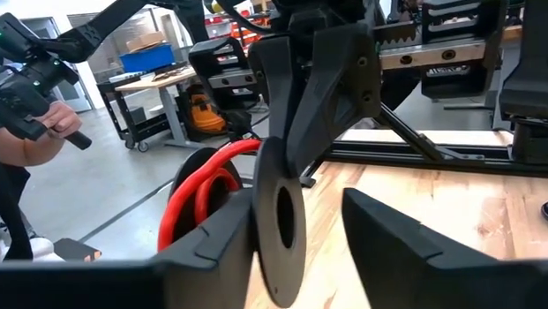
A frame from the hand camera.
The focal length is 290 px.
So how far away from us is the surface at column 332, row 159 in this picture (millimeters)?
635 mm

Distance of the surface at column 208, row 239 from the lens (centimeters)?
6.6 cm

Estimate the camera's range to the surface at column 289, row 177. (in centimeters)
12.6 cm

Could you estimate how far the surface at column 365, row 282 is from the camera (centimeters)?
8.6 cm

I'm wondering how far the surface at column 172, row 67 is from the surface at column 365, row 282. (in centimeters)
353.1 cm

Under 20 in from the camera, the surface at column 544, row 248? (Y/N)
Y

